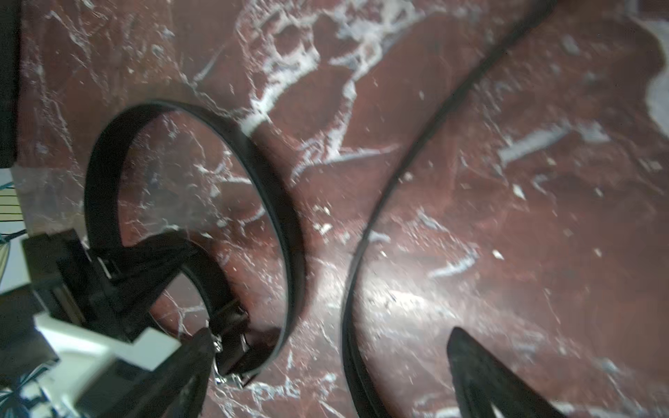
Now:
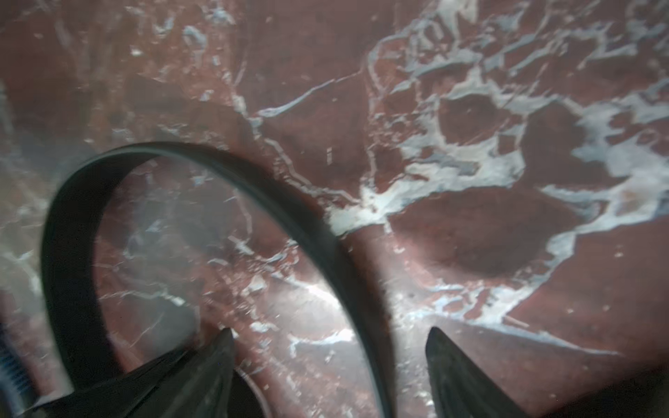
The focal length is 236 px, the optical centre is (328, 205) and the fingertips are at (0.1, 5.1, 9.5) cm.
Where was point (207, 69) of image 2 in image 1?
[166, 65]
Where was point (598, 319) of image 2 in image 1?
[382, 128]
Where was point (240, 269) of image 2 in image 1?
[203, 186]
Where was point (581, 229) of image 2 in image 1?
[354, 76]
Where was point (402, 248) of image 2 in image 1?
[279, 130]
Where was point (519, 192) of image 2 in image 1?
[321, 69]
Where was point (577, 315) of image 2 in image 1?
[372, 131]
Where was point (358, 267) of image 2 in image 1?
[262, 153]
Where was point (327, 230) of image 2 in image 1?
[242, 135]
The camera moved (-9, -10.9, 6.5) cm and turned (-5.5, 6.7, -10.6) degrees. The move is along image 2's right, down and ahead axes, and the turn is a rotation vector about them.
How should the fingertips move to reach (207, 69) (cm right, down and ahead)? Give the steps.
Match in image 1: (166, 65)
Lens distortion: small, but non-square pixels can throw off triangulation
Estimated depth: about 13.9 cm
Right of the camera: about -7.1 cm
Down from the camera: about -7.5 cm
From the fingertips = (right, down, depth) - fingertips = (-7.1, -7.5, 13.9) - (0.1, 5.1, 9.5) = (-7.2, -12.6, 4.4) cm
Between the fingers? no
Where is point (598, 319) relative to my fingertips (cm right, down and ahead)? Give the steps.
Match in image 1: (382, 128)
Lens distortion: small
Without the rotation = (382, 128) rotated by (5.5, -6.7, 10.6) degrees = (370, 113)
Shift in x = 370 - 598 = -228 px
Pixels from centre = 370 - 328 = 42 px
Depth = (focal length * move right - pixels from centre * move ahead) / shift = (236 * (-9) - 42 * 6.5) / (-228) = (-2124 - 273) / (-228) = -2397 / (-228) = 10.5 cm
Right of the camera: about 12.1 cm
Down from the camera: about 4.8 cm
From the fingertips = (right, down, depth) - fingertips = (12.1, 4.8, 10.5) - (0.1, 5.1, 9.5) = (12.0, -0.3, 1.0) cm
Between the fingers? no
